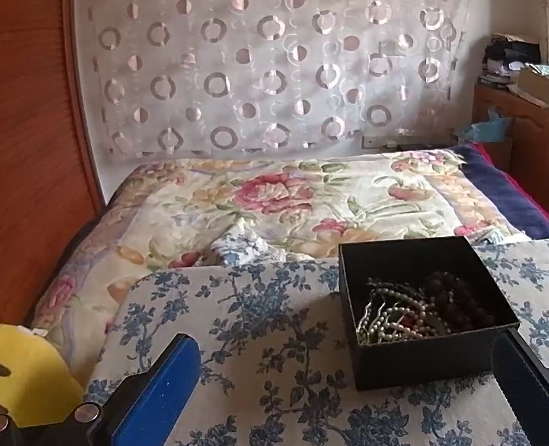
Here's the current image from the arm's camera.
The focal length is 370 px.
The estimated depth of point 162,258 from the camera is 92 cm.
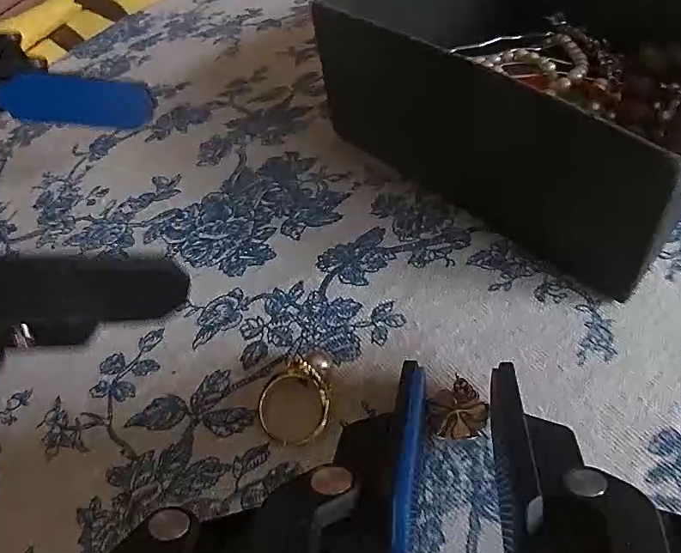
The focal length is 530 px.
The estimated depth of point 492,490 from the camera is 11 cm.
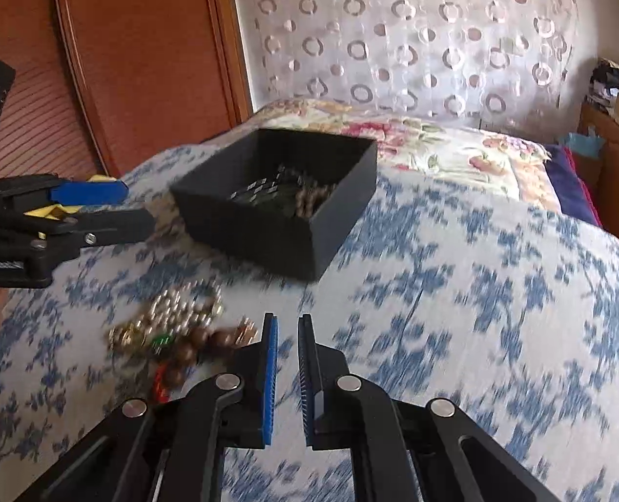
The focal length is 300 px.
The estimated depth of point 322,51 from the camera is 176 cm.
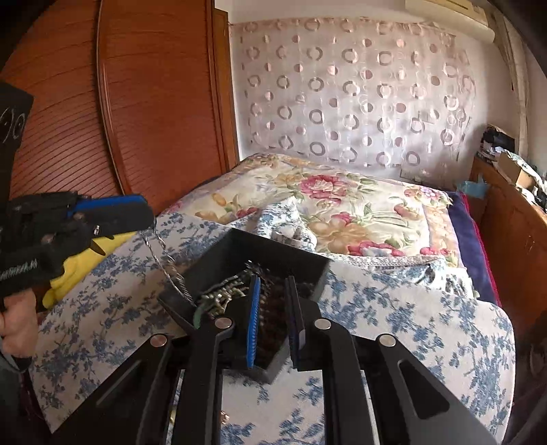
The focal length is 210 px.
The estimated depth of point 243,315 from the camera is 8 cm.
